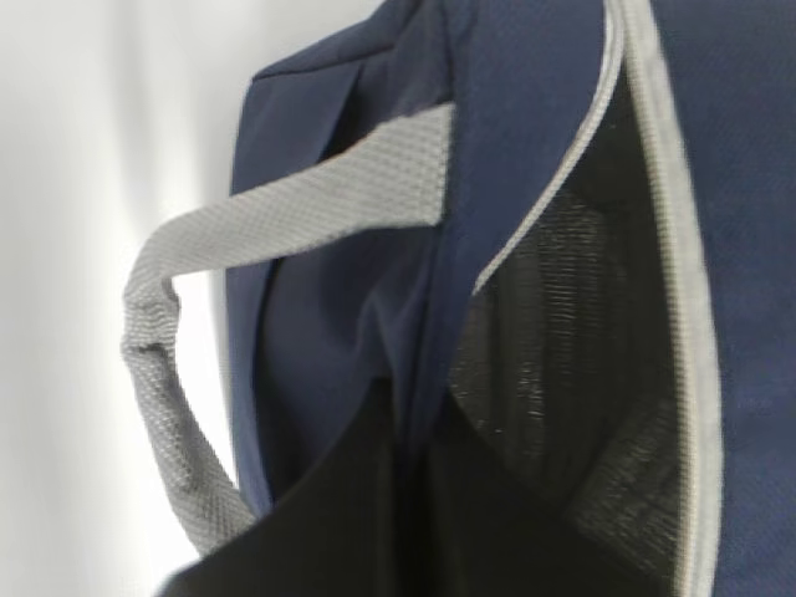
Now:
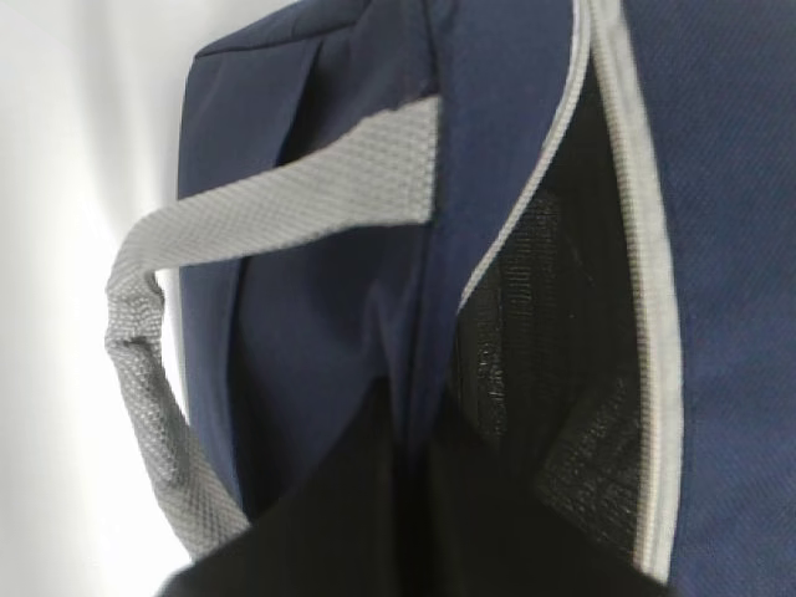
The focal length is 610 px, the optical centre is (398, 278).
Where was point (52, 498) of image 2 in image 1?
[93, 507]
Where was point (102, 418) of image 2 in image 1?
[142, 429]
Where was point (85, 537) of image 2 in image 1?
[123, 547]
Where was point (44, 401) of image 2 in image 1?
[87, 411]
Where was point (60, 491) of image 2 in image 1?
[100, 501]
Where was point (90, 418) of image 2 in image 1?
[130, 429]
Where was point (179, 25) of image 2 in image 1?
[224, 48]
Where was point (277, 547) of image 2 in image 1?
on the gripper
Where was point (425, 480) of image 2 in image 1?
on the gripper
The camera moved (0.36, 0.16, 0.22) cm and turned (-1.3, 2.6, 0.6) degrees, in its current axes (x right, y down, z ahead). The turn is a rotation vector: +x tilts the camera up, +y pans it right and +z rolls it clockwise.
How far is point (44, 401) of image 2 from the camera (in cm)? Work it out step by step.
In image 1: (87, 411)
Lens distortion: small
Without the rotation = (87, 411) rotated by (1.3, -2.6, -0.6) degrees = (54, 403)
Disparity in x = 54 − 44 = 10 px
Pixels from centre = 54 − 398 = -344 px
Depth = (focal length × move right − pixels from centre × move ahead) / disparity = (610 × 0.36 − (-344) × 0.22) / 10 = (219.6 − (-75.68)) / 10 = 295.28 / 10 = 29.5 cm
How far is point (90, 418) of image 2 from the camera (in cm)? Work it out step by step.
In image 1: (130, 429)
Lens distortion: small
Without the rotation = (130, 429) rotated by (1.3, -2.6, -0.6) degrees = (99, 420)
Disparity in x = 99 − 90 = 9 px, too small to triangulate
Depth by eye ≈ 30.3 cm
